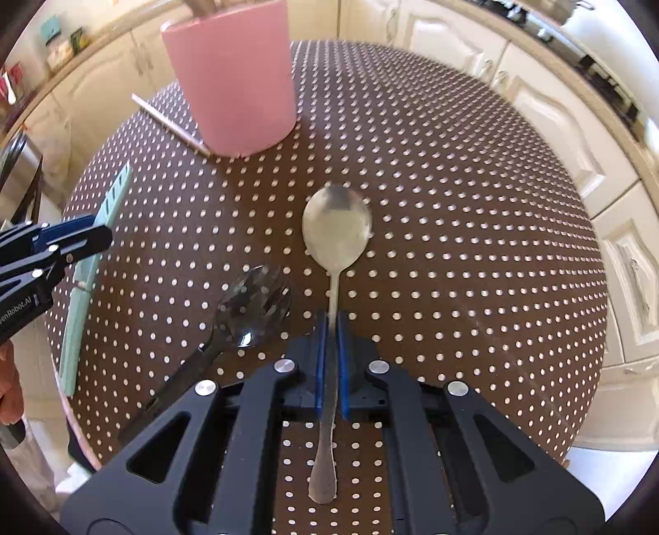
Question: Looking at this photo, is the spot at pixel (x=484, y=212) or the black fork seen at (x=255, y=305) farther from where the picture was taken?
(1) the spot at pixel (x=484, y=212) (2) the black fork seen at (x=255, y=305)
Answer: 1

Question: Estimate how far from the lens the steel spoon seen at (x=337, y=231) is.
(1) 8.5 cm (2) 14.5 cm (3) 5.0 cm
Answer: 2

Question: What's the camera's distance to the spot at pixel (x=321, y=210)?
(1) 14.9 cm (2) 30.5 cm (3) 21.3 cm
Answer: 1

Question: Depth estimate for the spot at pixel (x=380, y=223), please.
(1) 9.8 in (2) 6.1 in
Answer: 2

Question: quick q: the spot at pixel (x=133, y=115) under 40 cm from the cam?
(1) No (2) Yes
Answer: 2

